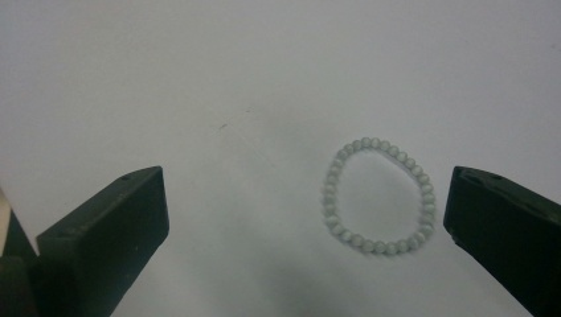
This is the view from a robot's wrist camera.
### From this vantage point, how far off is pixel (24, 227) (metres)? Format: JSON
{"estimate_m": 0.156}

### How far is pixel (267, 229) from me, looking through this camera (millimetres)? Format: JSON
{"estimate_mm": 153}

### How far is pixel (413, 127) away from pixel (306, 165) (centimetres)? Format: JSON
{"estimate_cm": 7.3}

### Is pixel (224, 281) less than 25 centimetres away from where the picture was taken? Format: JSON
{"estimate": true}

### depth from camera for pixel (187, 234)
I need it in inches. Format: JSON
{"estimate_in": 6.0}

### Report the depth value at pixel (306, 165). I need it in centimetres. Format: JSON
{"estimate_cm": 17.0}

